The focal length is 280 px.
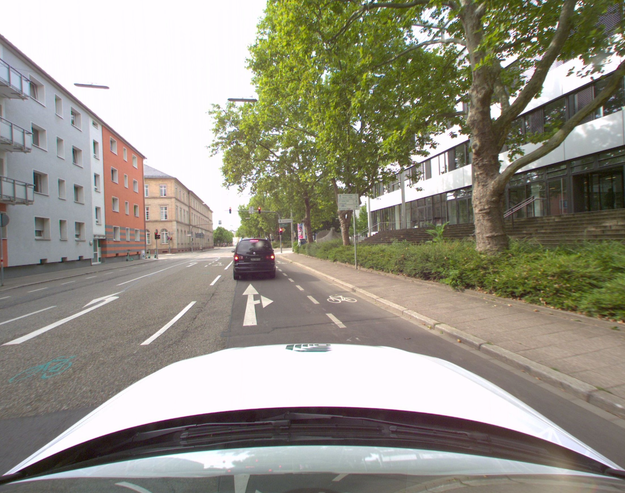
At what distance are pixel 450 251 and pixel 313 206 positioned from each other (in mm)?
20009

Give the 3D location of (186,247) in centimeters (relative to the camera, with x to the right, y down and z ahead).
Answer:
(-2703, 18, 5815)

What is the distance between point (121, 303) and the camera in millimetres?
7104

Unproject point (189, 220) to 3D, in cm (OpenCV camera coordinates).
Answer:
(-2780, -579, 6085)

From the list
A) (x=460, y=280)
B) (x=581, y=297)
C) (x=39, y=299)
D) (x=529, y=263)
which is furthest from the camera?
(x=39, y=299)

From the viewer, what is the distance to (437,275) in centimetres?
829

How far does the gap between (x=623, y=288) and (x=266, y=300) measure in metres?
6.56

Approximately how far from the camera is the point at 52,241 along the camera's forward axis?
1699 cm

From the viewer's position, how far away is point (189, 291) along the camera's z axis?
8.88 metres

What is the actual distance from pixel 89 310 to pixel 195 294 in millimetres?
2549

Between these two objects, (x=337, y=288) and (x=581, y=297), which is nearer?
(x=581, y=297)

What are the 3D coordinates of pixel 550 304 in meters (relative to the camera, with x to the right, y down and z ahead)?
(4.26, 1.02, 5.12)

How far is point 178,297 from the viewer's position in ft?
25.4

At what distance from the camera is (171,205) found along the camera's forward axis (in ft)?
159

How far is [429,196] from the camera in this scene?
28.4 m

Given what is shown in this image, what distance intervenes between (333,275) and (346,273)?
21.6 inches

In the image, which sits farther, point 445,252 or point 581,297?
point 445,252

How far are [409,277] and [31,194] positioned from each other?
19.0 m

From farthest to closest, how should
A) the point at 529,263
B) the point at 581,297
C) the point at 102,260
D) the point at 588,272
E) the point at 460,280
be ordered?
the point at 102,260 > the point at 460,280 > the point at 529,263 > the point at 588,272 > the point at 581,297

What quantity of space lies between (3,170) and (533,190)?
1233 inches

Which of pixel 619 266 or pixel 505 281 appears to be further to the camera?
pixel 505 281

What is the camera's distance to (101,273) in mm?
16486

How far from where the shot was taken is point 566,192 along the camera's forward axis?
641 inches
